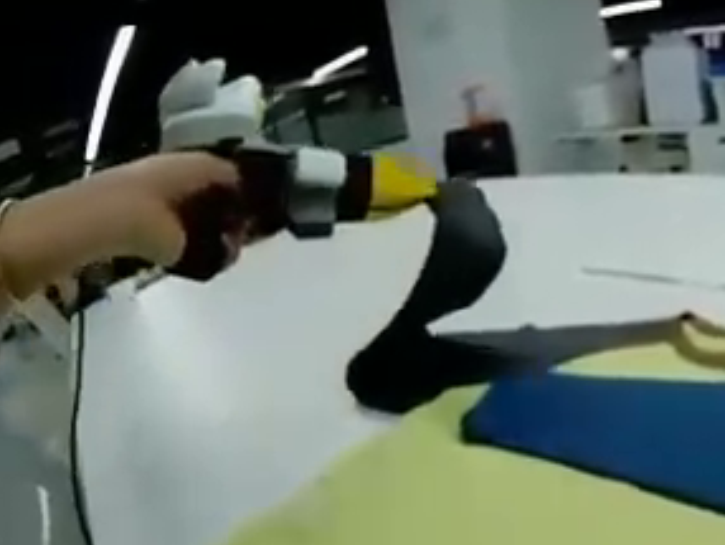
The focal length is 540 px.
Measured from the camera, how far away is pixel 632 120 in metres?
2.48

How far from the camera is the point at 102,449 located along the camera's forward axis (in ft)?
1.71

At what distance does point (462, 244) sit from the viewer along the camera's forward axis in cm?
35.2

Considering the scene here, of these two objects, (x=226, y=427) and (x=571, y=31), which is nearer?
(x=226, y=427)

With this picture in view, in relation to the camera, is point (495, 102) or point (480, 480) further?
point (495, 102)

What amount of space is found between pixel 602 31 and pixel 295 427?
368.5cm

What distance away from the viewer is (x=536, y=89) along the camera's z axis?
292.2cm

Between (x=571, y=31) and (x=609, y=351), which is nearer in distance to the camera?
(x=609, y=351)

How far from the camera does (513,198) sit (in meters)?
1.14

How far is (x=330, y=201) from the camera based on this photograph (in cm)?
32.8

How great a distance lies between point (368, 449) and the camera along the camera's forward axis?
13.98 inches

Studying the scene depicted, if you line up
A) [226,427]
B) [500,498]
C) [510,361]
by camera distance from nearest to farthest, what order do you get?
[500,498] < [510,361] < [226,427]

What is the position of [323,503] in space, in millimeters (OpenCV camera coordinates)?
(-31, 140, 315)

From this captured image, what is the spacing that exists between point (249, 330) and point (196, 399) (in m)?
0.19

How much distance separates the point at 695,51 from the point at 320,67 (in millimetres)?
4483

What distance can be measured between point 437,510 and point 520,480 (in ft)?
0.17

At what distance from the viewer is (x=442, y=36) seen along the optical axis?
3.13 m

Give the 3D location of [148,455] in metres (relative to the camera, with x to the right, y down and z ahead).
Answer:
(-0.217, 0.159, 0.471)

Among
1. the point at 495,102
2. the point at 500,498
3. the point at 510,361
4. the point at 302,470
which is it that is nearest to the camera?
the point at 500,498

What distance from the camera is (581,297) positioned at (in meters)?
0.50

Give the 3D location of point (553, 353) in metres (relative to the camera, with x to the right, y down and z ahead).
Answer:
(0.151, 0.064, 0.403)

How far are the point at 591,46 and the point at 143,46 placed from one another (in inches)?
165.51

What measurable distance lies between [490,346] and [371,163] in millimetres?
208
